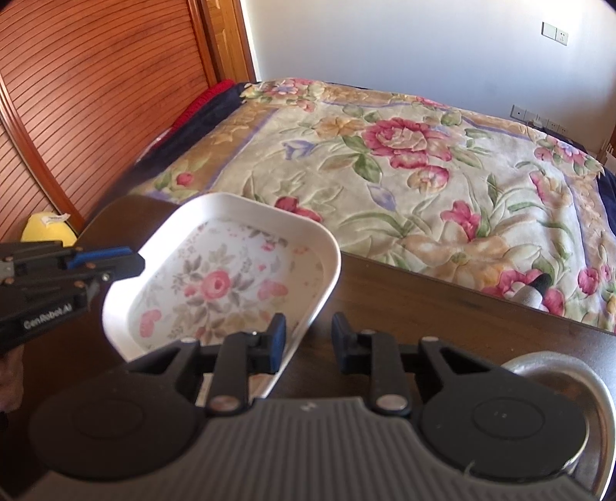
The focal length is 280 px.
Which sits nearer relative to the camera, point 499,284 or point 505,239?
point 499,284

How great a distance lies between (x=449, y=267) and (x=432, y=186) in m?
0.233

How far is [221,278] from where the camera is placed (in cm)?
19.8

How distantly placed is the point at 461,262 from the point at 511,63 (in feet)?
4.905

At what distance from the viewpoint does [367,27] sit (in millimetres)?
1281

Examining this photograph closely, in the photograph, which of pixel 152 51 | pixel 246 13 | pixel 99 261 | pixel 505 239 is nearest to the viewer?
pixel 99 261

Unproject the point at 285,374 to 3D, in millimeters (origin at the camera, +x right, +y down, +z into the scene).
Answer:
(-14, 71, 155)

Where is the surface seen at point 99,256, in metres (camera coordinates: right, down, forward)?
(-0.157, 0.003, 0.170)

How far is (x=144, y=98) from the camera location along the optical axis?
0.672 m

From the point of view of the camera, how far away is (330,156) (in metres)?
0.725

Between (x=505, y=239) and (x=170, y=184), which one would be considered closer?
(x=505, y=239)

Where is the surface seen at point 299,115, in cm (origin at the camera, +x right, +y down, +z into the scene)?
(-3.4, -45.2, 86.9)

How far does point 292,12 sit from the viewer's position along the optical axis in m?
1.336

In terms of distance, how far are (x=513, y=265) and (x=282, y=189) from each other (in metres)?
0.548

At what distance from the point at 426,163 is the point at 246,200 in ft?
2.009

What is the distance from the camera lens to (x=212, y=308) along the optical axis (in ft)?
0.606

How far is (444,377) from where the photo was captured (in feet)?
0.207

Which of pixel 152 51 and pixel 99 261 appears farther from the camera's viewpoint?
pixel 152 51

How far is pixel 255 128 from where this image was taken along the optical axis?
810 millimetres

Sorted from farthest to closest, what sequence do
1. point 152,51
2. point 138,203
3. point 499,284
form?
point 152,51, point 499,284, point 138,203

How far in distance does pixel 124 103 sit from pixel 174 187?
338 mm

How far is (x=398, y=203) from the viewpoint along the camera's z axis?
605 millimetres

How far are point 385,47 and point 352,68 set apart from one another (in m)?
0.268
